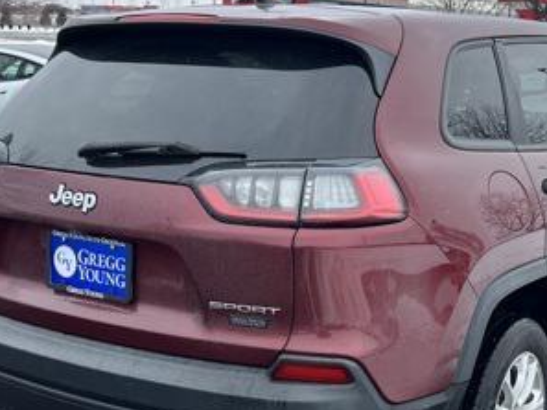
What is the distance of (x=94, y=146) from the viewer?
2694 mm

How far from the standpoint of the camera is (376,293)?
2318 mm

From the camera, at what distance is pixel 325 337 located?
229cm

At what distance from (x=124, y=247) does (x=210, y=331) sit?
363 millimetres

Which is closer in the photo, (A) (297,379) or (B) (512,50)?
(A) (297,379)

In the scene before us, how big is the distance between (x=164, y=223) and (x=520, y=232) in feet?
3.80

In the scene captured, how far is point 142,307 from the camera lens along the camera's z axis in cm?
254

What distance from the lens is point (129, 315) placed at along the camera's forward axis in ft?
8.36

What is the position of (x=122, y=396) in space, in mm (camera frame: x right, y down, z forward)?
(-412, 528, 2482)

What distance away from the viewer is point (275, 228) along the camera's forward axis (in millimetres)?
2309

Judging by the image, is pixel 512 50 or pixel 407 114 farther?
pixel 512 50

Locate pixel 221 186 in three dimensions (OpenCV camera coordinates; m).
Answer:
(-0.13, -0.05, 2.40)

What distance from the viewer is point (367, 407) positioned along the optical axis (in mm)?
2309

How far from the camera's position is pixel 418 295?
7.86ft

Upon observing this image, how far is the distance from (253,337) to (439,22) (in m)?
1.26

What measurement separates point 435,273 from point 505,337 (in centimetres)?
50

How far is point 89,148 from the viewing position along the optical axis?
106 inches

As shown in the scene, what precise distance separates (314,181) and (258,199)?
0.15 m

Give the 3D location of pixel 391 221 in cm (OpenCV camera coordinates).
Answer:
(32, 4, 236)

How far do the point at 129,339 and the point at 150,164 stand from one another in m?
0.49
